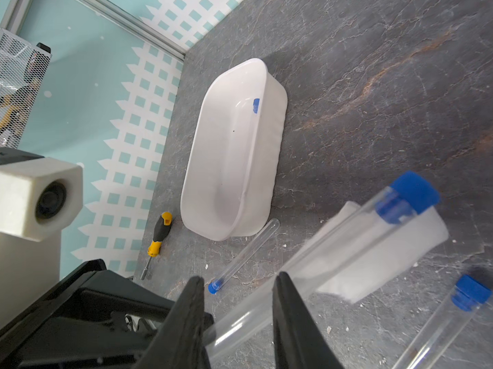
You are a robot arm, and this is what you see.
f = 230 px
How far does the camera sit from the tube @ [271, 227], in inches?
Approximately 12.2 in.

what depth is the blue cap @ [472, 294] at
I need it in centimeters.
Approximately 15.8 cm.

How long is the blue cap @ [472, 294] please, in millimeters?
Approximately 21 mm.

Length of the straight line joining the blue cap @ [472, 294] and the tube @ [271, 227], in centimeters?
Approximately 19.0 cm.

